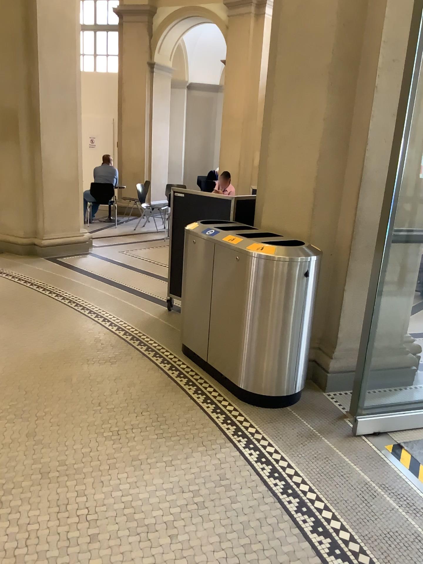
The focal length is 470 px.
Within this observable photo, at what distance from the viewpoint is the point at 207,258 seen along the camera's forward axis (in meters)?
3.12

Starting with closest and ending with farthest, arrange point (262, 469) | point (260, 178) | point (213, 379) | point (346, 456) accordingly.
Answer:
point (262, 469) < point (346, 456) < point (213, 379) < point (260, 178)

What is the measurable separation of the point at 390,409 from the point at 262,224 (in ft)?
5.14

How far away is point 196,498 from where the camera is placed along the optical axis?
7.05 ft

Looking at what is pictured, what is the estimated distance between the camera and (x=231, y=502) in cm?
213

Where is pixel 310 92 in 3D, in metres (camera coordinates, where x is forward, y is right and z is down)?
(3.06, 0.64, -1.23)

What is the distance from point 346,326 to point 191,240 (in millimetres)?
1211

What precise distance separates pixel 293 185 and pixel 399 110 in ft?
3.16

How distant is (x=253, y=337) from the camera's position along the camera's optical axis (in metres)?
2.84

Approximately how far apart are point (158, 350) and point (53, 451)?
1.35 m

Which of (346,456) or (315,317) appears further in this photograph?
(315,317)

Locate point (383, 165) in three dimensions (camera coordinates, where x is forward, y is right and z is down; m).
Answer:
(2.55, 0.93, -0.63)

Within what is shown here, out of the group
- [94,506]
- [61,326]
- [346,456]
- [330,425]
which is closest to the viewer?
[94,506]

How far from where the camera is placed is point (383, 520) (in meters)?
2.09

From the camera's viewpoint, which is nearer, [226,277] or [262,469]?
[262,469]

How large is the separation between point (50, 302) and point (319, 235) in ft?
9.06

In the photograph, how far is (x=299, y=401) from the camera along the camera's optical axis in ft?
9.94

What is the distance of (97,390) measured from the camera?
302 cm

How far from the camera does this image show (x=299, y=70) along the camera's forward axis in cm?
313

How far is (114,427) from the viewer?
2.63m

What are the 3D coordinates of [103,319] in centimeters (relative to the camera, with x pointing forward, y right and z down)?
(423, -98, 35)

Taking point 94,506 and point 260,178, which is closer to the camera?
point 94,506

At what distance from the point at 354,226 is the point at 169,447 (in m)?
1.75
